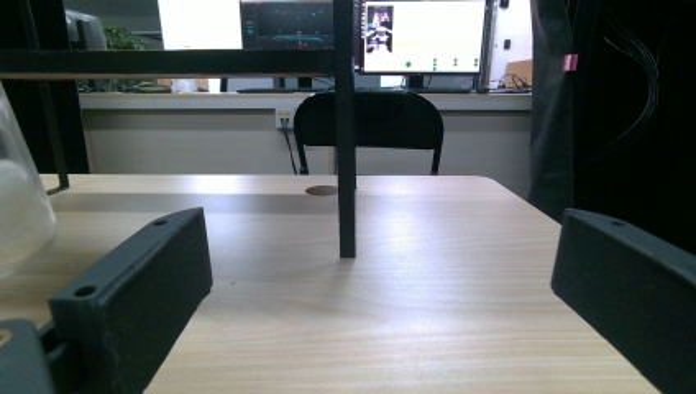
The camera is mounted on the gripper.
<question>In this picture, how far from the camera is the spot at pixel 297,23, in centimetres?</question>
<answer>173.8 centimetres.</answer>
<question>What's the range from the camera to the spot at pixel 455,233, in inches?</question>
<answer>14.8 inches.</answer>
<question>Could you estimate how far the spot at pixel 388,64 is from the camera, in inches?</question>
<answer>69.0 inches.</answer>
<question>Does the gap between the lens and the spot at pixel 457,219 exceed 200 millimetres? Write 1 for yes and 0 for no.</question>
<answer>1</answer>
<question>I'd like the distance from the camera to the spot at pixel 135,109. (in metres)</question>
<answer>1.532 metres.</answer>
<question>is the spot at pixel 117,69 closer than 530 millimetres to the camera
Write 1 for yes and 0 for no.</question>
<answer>1</answer>
